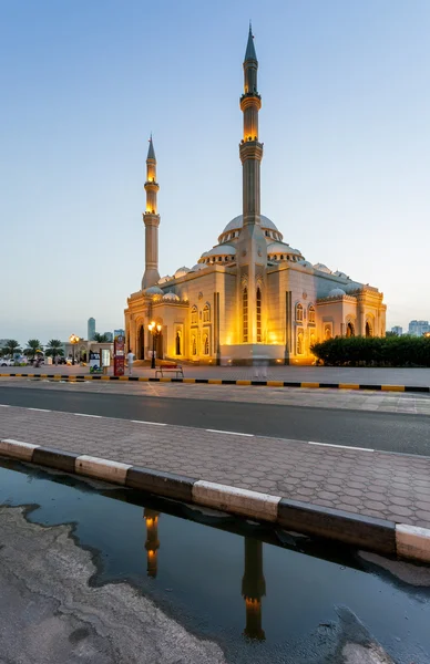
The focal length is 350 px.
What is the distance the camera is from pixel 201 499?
11.0 ft

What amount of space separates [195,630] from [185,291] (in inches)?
1601

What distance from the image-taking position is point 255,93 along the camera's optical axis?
34.9 m

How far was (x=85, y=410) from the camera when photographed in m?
8.33

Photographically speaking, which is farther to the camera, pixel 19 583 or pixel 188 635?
pixel 19 583

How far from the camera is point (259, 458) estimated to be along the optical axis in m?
4.32

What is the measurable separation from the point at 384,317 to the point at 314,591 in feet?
156

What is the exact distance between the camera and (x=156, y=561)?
8.06 feet

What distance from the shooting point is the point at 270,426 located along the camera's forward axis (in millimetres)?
6344

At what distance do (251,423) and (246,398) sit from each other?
12.6 ft

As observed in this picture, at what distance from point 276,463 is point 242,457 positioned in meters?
0.45

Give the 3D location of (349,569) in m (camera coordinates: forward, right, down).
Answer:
(2.38, 0.92, 1.62)

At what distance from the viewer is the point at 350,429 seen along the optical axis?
6137mm

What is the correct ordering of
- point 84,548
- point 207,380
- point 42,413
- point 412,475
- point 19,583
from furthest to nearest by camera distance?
point 207,380, point 42,413, point 412,475, point 84,548, point 19,583

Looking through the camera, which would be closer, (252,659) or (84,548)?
(252,659)

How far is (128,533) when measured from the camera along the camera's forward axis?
9.34 feet

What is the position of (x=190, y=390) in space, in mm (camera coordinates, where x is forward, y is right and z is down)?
(13484, -960, 2240)

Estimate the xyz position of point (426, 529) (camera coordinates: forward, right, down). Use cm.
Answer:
(257, 155, 145)

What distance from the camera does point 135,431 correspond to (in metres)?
5.90

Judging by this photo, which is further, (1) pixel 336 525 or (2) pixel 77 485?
(2) pixel 77 485

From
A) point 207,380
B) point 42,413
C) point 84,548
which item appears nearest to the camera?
point 84,548

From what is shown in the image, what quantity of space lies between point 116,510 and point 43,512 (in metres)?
0.67

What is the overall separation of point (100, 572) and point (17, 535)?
3.19 ft
